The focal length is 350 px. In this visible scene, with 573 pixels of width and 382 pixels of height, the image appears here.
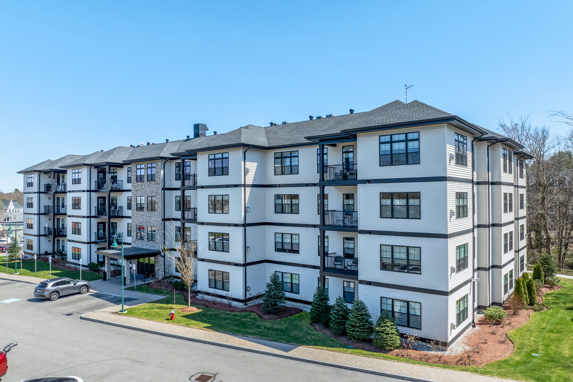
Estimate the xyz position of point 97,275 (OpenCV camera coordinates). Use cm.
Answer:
(-1877, 837, 3447)

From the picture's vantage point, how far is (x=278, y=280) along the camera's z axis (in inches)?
893

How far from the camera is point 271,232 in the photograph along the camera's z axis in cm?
2481

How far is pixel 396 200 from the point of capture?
1739 cm

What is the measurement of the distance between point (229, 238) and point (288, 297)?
5.74 metres

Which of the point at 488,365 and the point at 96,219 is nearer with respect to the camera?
the point at 488,365

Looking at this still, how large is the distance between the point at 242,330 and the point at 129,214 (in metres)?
21.8

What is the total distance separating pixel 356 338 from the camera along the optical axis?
55.3ft

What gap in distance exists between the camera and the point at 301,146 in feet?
76.5

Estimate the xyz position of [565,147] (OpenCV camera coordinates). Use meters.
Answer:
(31.88, -5.00, 39.53)

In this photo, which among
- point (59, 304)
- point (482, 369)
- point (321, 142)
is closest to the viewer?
point (482, 369)

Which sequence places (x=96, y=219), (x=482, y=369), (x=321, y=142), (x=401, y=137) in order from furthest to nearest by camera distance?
(x=96, y=219) → (x=321, y=142) → (x=401, y=137) → (x=482, y=369)

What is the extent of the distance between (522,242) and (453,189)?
1665 cm

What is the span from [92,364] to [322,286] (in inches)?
474

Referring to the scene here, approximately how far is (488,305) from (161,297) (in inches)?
882

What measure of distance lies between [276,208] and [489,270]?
47.1 feet

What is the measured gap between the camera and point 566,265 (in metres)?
38.2

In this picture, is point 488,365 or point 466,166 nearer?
point 488,365

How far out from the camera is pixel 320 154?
2078 centimetres

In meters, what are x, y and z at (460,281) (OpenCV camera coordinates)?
(8.81, 4.60, 17.52)

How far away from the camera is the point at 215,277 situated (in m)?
25.0

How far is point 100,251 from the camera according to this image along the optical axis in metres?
31.3

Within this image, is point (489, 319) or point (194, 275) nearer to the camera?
point (489, 319)
